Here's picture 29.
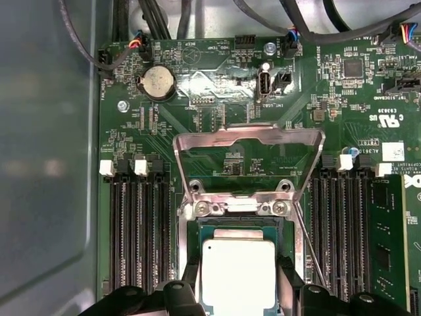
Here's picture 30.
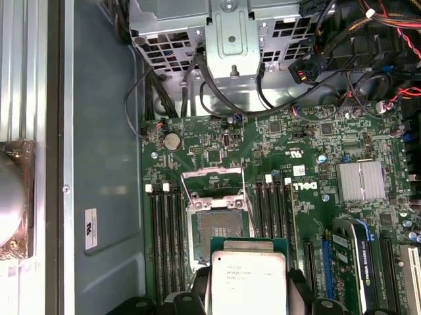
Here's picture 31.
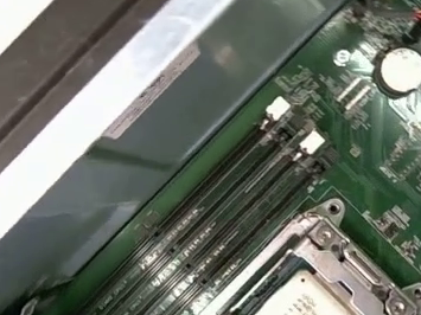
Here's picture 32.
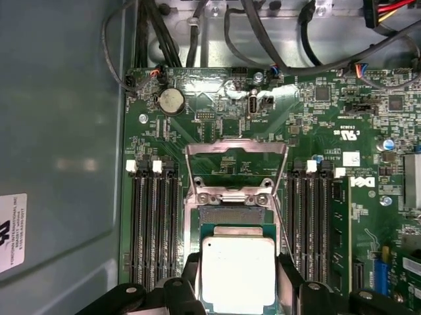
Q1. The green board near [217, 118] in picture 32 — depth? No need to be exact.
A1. 8 inches, roughly.

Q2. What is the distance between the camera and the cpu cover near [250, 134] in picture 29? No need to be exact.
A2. 6 inches.

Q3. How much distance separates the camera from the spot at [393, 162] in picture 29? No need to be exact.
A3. The camera is 6 inches from the spot at [393, 162] in picture 29.

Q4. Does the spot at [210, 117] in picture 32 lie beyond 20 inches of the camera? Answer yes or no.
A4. no

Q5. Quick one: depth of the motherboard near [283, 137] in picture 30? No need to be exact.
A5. Roughly 12 inches.

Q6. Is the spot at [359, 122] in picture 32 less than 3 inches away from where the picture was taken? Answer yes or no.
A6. no

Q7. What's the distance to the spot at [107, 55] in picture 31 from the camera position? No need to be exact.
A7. I'd say 3 inches.

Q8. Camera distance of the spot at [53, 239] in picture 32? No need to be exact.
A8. Looks like 5 inches.

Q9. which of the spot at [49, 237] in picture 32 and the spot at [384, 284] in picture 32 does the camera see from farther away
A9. The spot at [384, 284] in picture 32 sits farther back.

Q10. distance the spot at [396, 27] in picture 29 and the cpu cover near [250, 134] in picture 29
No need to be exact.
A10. I'd say 4 inches.

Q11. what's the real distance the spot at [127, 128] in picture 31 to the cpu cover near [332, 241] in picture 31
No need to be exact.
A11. Around 5 inches, point to point.

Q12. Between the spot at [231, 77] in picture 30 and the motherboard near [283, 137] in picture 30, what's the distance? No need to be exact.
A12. I get 4 inches.

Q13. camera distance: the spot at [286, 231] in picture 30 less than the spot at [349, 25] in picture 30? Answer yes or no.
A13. no

